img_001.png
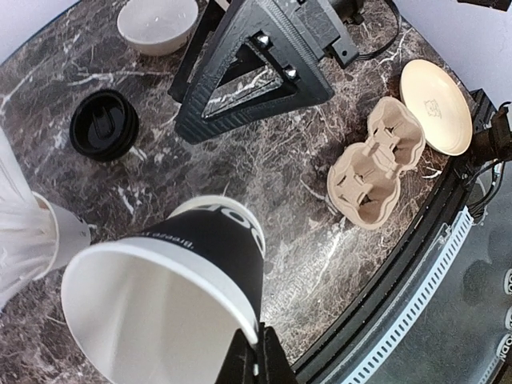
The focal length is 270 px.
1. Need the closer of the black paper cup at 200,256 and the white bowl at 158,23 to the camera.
The black paper cup
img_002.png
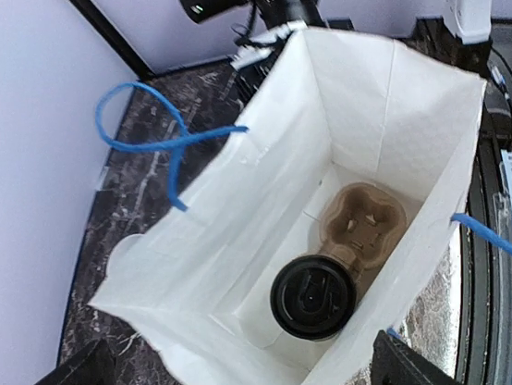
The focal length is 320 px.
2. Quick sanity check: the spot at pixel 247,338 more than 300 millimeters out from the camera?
Yes
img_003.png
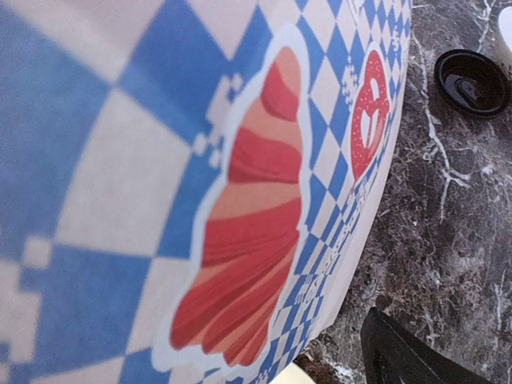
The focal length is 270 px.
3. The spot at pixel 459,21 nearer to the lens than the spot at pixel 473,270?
No
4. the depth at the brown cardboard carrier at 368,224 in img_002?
414 millimeters
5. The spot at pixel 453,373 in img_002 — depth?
315 millimeters
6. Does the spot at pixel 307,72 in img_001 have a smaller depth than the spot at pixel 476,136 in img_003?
Yes
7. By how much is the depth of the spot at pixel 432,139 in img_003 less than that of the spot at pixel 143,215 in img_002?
358 millimeters
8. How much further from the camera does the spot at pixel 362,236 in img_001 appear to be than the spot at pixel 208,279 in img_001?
291 millimeters
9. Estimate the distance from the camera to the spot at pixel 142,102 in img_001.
356 millimeters
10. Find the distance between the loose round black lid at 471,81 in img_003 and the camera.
214 millimeters
